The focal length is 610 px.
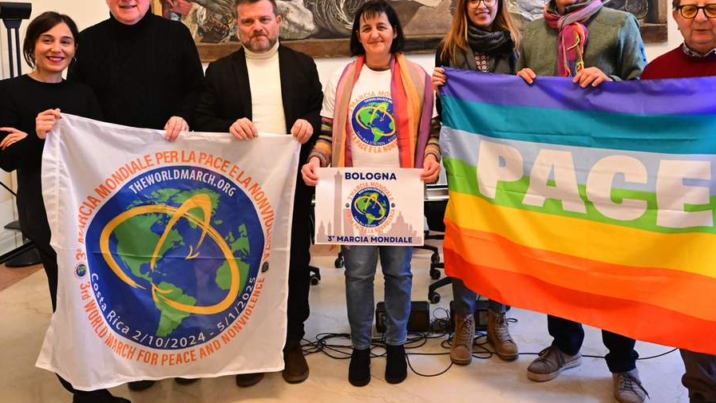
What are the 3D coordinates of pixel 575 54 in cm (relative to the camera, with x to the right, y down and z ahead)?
(80, -54, 222)

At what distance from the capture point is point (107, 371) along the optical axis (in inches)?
87.6

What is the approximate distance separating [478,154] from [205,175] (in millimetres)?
1049

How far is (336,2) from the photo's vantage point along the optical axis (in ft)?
14.2

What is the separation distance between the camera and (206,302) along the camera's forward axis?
234cm

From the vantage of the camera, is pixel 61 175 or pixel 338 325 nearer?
pixel 61 175

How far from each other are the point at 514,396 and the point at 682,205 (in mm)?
950

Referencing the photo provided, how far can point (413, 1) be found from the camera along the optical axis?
4263 millimetres

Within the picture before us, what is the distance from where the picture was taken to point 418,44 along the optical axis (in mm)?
4314

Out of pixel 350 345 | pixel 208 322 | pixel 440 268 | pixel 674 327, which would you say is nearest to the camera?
pixel 674 327

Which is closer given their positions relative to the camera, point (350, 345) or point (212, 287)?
point (212, 287)

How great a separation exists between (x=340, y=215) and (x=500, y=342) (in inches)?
37.5

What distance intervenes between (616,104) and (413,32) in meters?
2.44

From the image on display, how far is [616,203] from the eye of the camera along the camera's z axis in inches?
82.1

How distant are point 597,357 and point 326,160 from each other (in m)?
1.46

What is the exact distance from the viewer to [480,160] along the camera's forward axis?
7.80ft

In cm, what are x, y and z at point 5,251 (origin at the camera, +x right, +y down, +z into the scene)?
(-135, 19, 240)

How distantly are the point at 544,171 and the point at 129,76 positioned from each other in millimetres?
1622

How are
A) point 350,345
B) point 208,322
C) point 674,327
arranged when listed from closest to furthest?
point 674,327
point 208,322
point 350,345

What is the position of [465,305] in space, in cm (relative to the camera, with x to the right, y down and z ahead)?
(46, 44, 265)

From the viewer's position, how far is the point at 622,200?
81.6 inches

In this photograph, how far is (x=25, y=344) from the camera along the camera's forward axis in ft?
10.0

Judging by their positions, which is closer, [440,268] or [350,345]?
[350,345]
